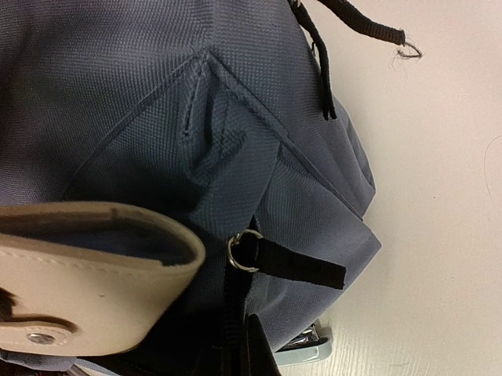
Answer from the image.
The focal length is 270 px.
Prompt: Gripper needs to face the bag at (190,111). What's the shift across and up/down?
Response: left: 1.8 cm, then up: 7.4 cm

Prompt: How far past the fingertips, in the pointing direction, is the bag at (190,111)?
Response: 1.5 cm

